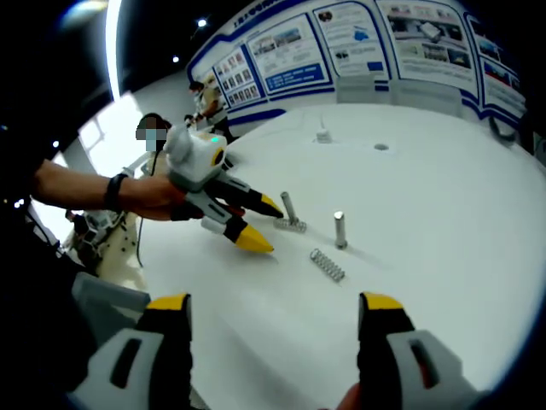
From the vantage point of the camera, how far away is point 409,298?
0.140 metres

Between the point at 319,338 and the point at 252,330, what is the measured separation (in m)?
0.078

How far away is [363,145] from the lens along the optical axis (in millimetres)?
413

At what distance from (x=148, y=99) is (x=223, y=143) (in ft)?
15.173

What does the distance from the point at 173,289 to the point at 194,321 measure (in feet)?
0.290

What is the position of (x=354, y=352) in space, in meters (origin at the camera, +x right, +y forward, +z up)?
(0.078, 0.124, -0.139)

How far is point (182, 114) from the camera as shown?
3.496m

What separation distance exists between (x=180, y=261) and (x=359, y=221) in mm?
328

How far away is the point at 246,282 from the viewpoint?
9.18 inches

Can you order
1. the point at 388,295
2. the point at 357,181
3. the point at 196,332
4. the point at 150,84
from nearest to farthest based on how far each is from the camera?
the point at 388,295 → the point at 196,332 → the point at 357,181 → the point at 150,84

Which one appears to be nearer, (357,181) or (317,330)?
(317,330)

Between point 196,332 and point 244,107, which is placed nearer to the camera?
point 196,332

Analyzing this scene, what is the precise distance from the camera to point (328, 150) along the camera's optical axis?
1.456 feet

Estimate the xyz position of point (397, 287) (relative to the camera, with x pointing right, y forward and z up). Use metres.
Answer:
(0.139, 0.156, -0.086)

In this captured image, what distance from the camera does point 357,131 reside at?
0.491m

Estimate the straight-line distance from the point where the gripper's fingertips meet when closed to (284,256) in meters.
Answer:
0.121

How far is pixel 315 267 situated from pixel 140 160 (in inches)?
176.44

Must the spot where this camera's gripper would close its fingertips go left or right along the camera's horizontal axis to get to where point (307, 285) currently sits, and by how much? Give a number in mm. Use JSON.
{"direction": "right", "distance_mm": 34}

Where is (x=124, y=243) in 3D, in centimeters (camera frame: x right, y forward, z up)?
(-249.8, 215.0, -53.4)

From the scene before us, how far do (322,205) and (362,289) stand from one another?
0.161 meters

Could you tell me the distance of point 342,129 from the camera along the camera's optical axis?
0.536m

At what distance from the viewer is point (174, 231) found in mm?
399

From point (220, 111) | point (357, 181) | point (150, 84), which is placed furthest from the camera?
point (150, 84)

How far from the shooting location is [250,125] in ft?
10.702

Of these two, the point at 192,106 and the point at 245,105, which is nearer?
the point at 245,105

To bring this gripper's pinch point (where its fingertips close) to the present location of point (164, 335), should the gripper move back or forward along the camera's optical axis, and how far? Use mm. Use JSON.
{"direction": "back", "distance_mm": 66}

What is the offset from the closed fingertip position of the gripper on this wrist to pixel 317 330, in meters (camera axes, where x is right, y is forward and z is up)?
(0.040, 0.031, -0.065)
